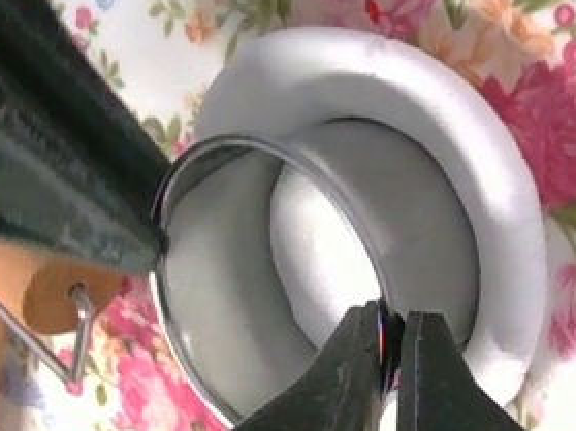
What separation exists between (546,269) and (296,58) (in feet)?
0.199

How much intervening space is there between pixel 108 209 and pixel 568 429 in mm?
93

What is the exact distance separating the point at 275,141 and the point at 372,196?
20mm

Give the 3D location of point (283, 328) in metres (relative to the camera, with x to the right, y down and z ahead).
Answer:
(0.000, 0.023, 0.186)

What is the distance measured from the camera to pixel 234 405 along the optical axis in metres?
0.179

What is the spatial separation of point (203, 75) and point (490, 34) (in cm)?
7.9

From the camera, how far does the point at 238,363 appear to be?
0.182 m

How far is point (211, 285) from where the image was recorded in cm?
18.2

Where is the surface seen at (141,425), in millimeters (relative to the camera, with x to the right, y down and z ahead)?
(-40, 60, 264)

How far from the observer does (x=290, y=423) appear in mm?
96

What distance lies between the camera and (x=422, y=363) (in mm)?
114

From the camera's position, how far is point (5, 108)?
14.8cm

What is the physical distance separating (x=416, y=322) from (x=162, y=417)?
5.40 inches

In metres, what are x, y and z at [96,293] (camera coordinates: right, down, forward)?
(-0.047, 0.020, 0.234)

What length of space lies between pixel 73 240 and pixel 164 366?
84 millimetres

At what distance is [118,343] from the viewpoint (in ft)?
0.852

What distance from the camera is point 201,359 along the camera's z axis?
0.180 metres

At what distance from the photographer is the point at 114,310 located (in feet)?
0.835
